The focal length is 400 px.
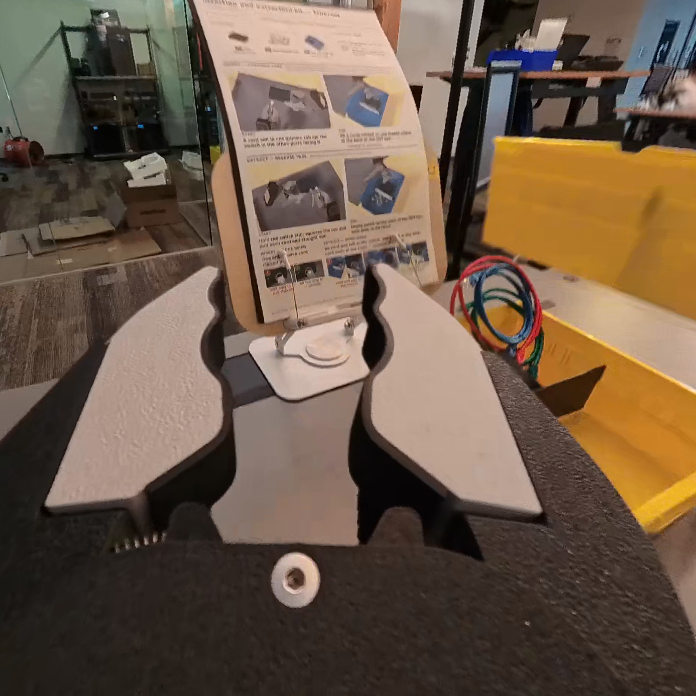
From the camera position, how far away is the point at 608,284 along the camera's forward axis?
0.35 metres

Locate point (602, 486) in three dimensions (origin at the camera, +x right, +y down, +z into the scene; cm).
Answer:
(4.0, 2.1, 7.4)

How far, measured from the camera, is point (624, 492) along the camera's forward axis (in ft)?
1.72

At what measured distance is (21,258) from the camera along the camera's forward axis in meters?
2.53

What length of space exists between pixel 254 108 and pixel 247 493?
450 millimetres

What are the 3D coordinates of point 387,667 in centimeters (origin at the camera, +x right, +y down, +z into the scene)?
(0.3, 3.3, 4.8)

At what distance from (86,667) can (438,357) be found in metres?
0.08

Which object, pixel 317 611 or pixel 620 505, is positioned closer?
pixel 317 611

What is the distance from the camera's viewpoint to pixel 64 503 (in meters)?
0.06

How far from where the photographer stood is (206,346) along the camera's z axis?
0.295ft

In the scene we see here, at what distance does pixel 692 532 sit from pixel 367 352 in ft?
1.81

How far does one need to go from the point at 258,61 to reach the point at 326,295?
1.005 ft

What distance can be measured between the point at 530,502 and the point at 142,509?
0.06 m

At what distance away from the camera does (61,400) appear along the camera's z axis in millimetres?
73

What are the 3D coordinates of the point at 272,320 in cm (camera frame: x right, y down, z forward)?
(-9.8, -3.8, 49.5)

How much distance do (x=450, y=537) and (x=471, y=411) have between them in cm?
2.3

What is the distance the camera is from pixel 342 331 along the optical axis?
73.8cm

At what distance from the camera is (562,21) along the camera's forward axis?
2.04 metres

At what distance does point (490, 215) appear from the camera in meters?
0.43
